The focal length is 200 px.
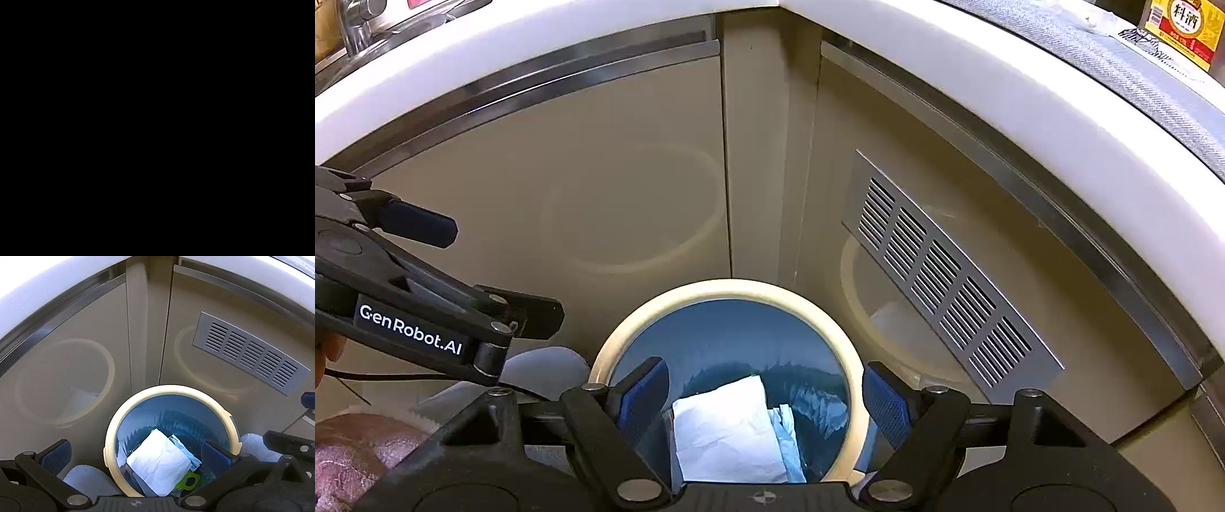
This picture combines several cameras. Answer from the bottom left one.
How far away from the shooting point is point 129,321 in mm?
351

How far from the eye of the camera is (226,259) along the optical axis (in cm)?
23.1

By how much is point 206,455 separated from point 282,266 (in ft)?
0.873

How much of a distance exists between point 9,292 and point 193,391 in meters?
0.416

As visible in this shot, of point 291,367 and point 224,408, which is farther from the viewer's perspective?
point 224,408

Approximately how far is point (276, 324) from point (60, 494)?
0.343 meters

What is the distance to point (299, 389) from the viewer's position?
32.6cm

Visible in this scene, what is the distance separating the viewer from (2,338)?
0.439ft

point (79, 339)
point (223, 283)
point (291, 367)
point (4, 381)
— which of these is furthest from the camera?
point (291, 367)

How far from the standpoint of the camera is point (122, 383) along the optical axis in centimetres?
44.8

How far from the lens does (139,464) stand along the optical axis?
541 mm

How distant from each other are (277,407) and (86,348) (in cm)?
39.6

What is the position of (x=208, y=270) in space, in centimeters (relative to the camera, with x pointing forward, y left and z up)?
(27.6, -8.3, 17.7)

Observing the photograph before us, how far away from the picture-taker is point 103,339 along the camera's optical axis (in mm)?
301

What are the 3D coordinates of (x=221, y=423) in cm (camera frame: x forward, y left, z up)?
(44.9, -15.0, -9.1)

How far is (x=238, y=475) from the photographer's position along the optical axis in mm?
74

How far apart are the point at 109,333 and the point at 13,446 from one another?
0.723 feet

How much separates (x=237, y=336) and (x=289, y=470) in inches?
11.71

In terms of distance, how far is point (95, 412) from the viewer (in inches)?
15.23

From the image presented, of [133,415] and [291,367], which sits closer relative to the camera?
[291,367]

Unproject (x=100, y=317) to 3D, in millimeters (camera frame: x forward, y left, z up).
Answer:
(271, 79, 96)

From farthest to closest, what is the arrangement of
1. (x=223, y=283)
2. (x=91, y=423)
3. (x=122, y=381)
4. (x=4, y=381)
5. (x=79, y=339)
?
(x=122, y=381), (x=91, y=423), (x=223, y=283), (x=79, y=339), (x=4, y=381)
